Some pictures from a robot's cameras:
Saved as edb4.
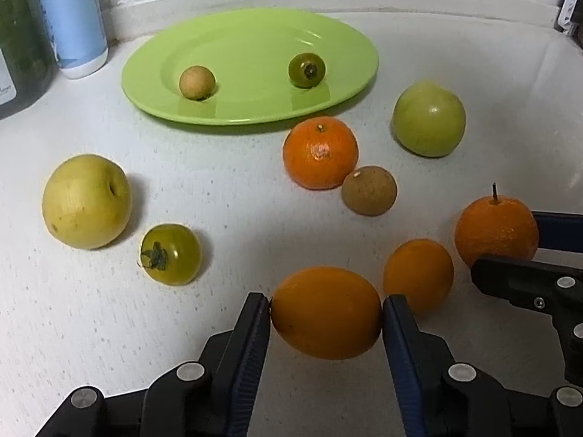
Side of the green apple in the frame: right.
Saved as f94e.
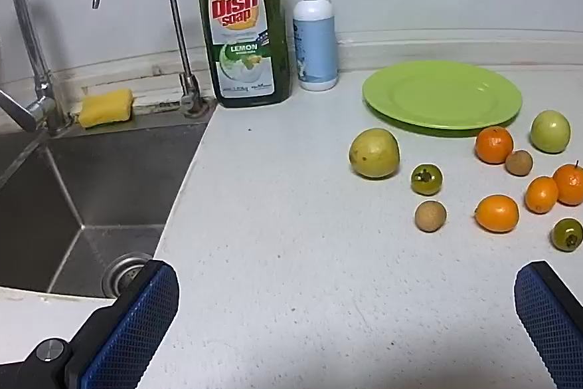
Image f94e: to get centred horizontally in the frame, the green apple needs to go left.
